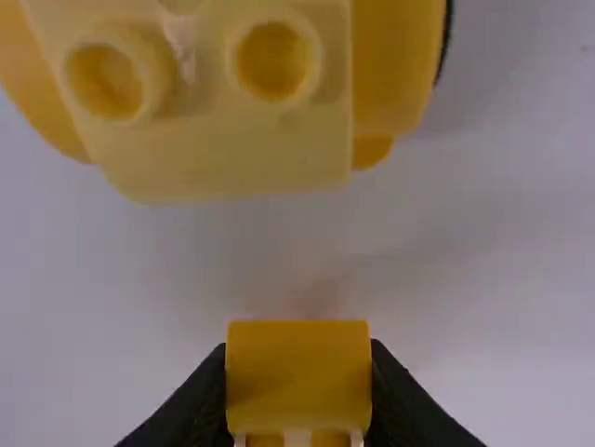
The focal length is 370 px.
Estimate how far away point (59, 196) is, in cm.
9.0
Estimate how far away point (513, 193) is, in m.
0.091
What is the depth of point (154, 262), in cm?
10.2
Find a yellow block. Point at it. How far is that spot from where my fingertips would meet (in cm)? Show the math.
Where the fingertips would meet: pixel (301, 361), depth ≈ 9.5 cm
Yellow block: pixel (298, 358), depth ≈ 7.8 cm
Ahead = object depth - fingertip depth = 7.8 - 9.5 = -1.7 cm
Right of the fingertips ≈ -0.1 cm
Down from the fingertips ≈ -0.7 cm
Straight-line distance = sqrt(ahead^2 + right^2 + down^2) = sqrt((-1.7)^2 + (-0.1)^2 + (-0.7)^2) = 1.8 cm
